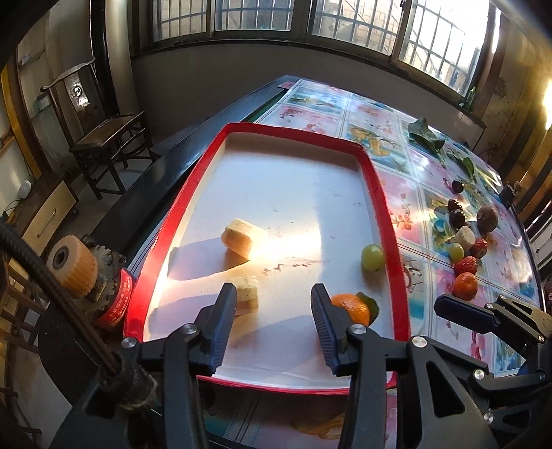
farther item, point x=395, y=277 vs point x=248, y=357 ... Point x=395, y=277
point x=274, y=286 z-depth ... 16.4 cm
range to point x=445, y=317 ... 9.9 cm
